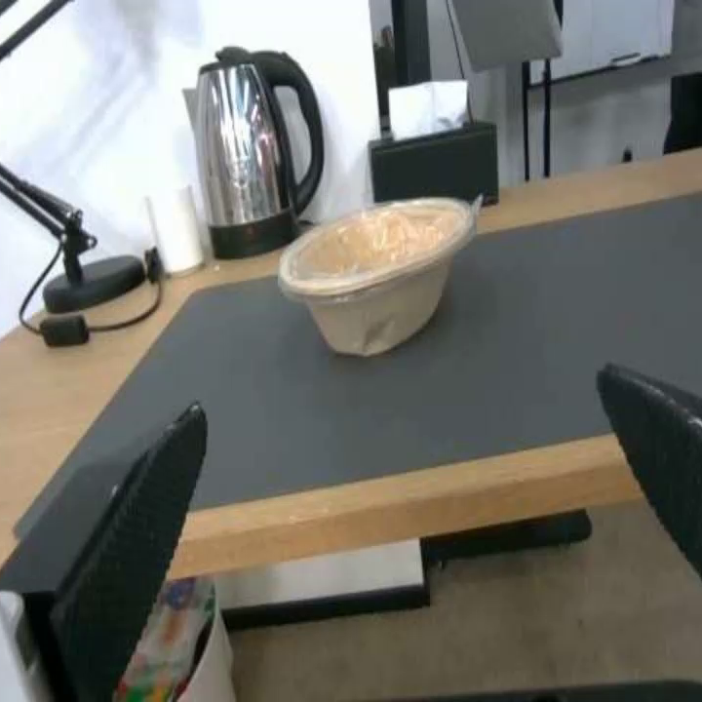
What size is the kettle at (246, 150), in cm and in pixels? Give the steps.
Real size ≈ 20.0 cm
Endpoints: (196, 157), (322, 140)
Size in the image = √((322 - 196)² + (157 - 140)²) = 127 px
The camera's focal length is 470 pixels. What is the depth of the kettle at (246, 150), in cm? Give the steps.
Distance = focal length · real size / size in the image = 470 · 20.0 / 127 = 74.0 cm
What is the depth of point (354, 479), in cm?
25.5
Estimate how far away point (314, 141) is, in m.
0.775
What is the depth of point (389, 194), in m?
0.744
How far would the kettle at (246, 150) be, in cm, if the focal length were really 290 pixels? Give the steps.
Distance = focal length · real size / size in the image = 290 · 20.0 / 127 = 45.7 cm
